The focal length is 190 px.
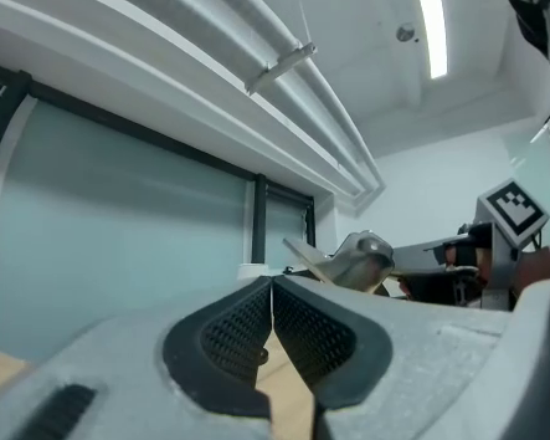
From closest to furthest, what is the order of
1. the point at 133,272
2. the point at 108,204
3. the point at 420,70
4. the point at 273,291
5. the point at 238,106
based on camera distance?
the point at 273,291 < the point at 108,204 < the point at 133,272 < the point at 238,106 < the point at 420,70

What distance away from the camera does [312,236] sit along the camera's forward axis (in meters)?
2.128

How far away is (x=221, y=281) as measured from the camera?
1.278 meters

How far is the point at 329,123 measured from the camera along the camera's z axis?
206.5 cm

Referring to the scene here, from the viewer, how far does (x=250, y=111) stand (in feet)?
3.394

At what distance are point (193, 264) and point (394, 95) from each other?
343.4 centimetres

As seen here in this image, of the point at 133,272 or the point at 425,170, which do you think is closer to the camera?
the point at 133,272

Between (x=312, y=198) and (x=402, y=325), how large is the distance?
218.8 centimetres

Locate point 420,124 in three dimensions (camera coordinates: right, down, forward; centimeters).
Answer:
(235.6, -142.7, 231.7)

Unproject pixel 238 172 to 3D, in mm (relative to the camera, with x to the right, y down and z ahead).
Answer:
(-281, -368, 1405)

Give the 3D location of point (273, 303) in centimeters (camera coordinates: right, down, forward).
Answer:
(-0.1, 5.1, 11.2)

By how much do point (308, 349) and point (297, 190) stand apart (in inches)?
76.57

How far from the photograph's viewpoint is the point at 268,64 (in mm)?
728

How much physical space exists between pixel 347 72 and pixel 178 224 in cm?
266.2

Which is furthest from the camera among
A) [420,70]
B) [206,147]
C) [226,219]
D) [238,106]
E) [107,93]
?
[420,70]

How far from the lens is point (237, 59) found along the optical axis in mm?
654

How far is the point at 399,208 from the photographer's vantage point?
2.480 meters

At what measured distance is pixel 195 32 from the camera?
495 mm

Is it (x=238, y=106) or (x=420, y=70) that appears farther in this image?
(x=420, y=70)

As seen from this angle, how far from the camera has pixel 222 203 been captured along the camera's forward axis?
1325mm

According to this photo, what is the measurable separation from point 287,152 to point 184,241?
1074 mm

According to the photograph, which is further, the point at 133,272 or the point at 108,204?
the point at 133,272

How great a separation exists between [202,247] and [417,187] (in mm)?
2859
